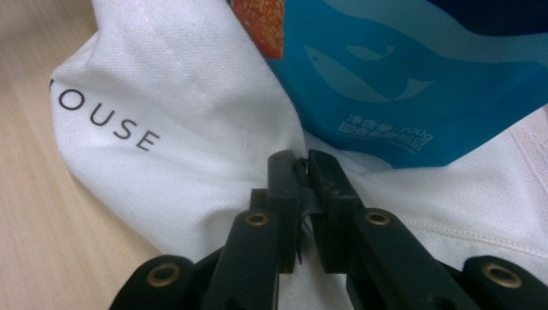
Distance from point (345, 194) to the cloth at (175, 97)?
About 7.1 centimeters, straight-line.
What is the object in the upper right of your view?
A blue package
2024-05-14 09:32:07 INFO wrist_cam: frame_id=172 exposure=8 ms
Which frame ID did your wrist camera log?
The logged frame ID was 172.
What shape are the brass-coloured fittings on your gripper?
Round, like rings
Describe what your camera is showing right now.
Your black gripper jaws are closed on white fabric with dark lettering, next to a blue package, on a light wooden surface.
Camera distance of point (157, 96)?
The camera is 10.5 centimeters from point (157, 96).
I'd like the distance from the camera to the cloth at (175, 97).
I'd estimate 10.4 centimeters.
